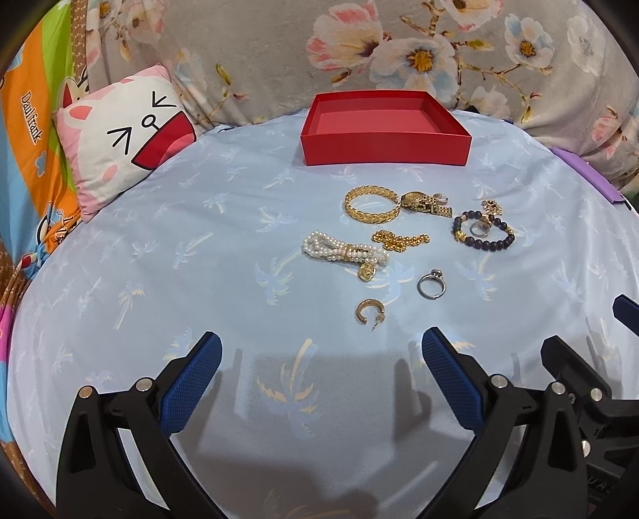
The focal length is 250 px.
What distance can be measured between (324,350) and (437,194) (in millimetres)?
209

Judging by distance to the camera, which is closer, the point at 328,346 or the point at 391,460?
the point at 391,460

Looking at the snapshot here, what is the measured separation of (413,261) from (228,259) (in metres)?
0.155

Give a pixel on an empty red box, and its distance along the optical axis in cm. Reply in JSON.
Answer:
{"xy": [385, 149], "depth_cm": 30.1}

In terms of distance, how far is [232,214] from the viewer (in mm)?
259

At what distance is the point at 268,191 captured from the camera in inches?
11.42

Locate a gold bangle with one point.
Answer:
(371, 207)

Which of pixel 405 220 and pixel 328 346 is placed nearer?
pixel 328 346

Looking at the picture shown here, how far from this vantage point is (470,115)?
0.436 m

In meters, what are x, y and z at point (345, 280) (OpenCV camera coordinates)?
(0.019, 0.015, 0.176)

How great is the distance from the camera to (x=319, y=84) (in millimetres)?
486

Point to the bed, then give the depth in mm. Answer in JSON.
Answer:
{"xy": [159, 247], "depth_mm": 234}

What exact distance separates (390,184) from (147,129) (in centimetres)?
52.9

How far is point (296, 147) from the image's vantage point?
0.394 meters

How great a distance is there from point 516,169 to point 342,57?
1.438 ft

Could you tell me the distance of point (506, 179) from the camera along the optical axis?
0.897ft

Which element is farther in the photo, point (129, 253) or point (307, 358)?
point (129, 253)

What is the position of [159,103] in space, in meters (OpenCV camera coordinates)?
(-0.385, -0.374, 0.406)

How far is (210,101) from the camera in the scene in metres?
0.518

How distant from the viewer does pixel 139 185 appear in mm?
414
